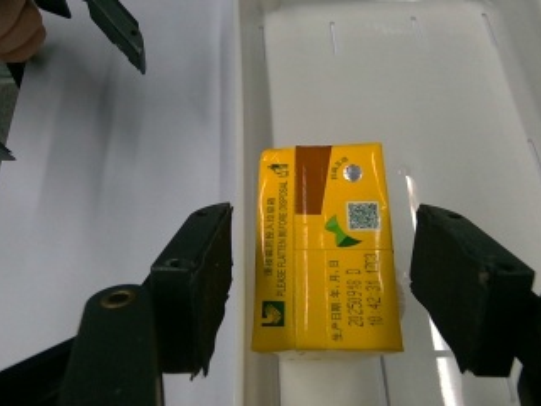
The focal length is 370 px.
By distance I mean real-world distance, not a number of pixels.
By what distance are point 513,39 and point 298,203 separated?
257 mm

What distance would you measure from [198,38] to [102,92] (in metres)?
0.084

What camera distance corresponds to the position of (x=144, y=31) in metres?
0.299

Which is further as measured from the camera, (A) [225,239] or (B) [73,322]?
(B) [73,322]

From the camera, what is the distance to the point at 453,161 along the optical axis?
0.776 ft

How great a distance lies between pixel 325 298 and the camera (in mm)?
101

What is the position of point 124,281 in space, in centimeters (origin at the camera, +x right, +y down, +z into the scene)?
(-8.6, 4.6, 21.9)

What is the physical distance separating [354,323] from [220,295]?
37mm

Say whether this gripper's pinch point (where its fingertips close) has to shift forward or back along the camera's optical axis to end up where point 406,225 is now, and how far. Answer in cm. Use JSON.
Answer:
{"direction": "forward", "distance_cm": 10.9}

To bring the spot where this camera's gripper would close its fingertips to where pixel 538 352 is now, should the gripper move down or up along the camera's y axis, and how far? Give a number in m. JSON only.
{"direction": "down", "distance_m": 0.020}

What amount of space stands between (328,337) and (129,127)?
22.0 centimetres

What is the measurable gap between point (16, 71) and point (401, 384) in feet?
1.140

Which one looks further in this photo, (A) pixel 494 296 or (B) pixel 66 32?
(B) pixel 66 32

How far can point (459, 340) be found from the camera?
0.076 m

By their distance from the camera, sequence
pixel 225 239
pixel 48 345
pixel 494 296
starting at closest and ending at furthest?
pixel 494 296, pixel 225 239, pixel 48 345

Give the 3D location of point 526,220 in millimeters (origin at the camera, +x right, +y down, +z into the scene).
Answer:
(157, 11, 217)

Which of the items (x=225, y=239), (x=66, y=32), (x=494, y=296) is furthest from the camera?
(x=66, y=32)

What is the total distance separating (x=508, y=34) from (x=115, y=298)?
1.053ft

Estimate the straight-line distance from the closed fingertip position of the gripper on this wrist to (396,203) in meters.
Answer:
0.133

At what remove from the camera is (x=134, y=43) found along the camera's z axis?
0.618 ft

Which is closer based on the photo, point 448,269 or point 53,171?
point 448,269

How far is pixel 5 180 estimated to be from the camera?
0.252 m

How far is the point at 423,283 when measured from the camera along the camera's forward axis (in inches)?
3.57

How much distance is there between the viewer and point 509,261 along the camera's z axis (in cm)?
6.9

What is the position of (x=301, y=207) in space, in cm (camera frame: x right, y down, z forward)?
(1.0, 0.1, 11.3)

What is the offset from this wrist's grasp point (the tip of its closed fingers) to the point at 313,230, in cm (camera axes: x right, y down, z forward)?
(-0.1, 0.2, -0.3)

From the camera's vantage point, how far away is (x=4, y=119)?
107.9cm
